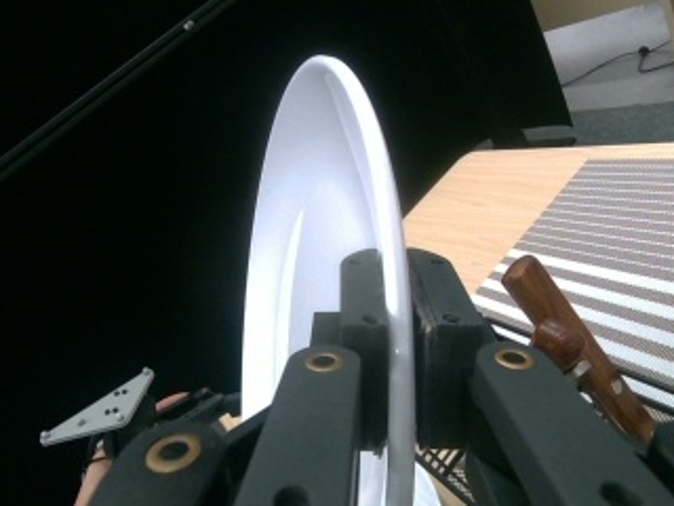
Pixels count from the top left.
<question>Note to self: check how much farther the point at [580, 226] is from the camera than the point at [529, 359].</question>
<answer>Close to 38.5 cm.</answer>
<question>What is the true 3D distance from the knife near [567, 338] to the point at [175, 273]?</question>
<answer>Straight line: 121.6 cm.</answer>
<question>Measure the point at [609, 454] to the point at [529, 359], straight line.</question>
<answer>The distance is about 2.0 cm.</answer>
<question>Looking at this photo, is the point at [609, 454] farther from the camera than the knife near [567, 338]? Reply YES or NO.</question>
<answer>NO</answer>
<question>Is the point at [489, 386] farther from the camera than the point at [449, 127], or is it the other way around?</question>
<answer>The farther one is the point at [449, 127].</answer>
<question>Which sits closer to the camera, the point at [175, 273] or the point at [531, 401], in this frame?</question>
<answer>The point at [531, 401], I think.</answer>
